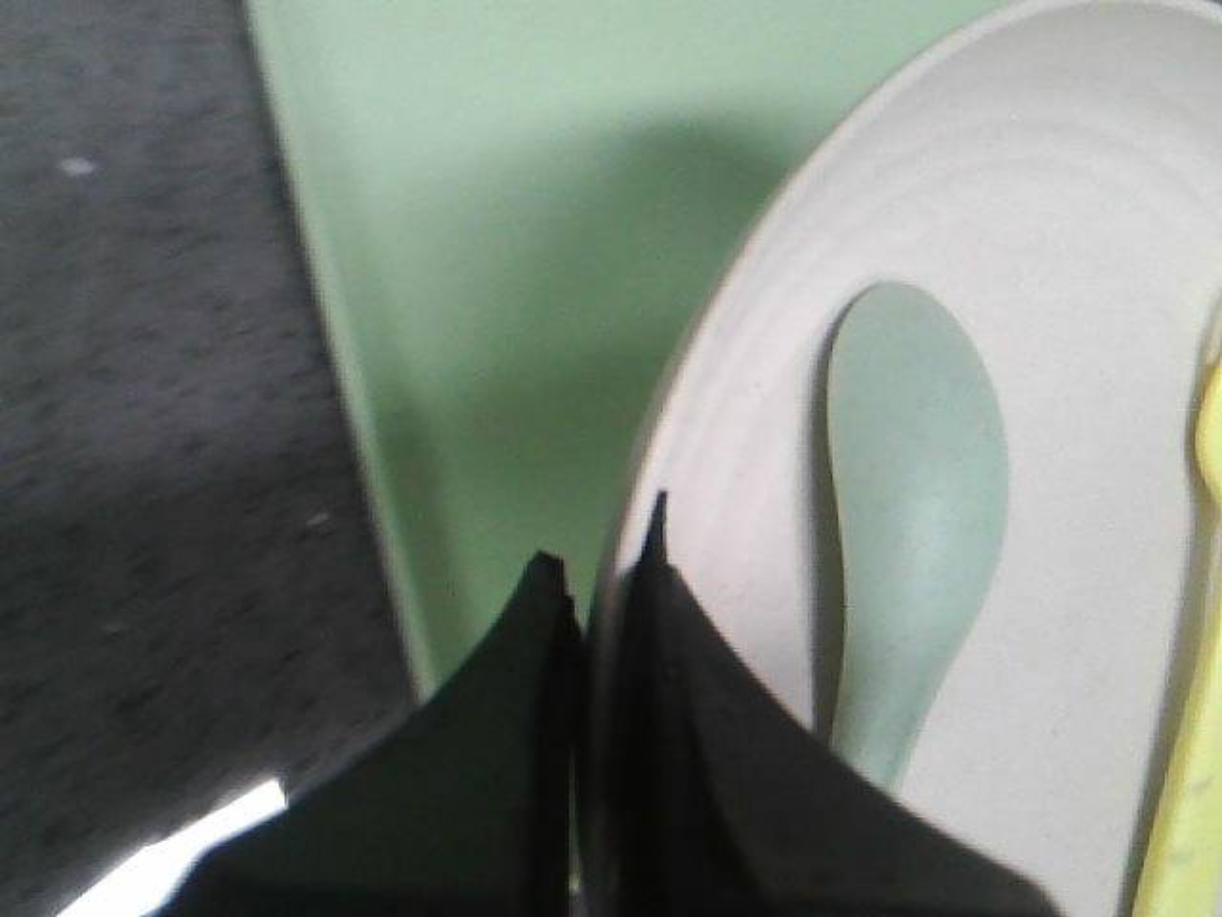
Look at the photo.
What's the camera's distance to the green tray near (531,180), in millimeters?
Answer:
~247 mm.
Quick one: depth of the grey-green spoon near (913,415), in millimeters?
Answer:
~167 mm.
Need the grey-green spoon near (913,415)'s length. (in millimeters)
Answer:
~80 mm.
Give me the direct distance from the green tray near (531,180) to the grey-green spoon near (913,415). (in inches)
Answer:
~4.9 in.
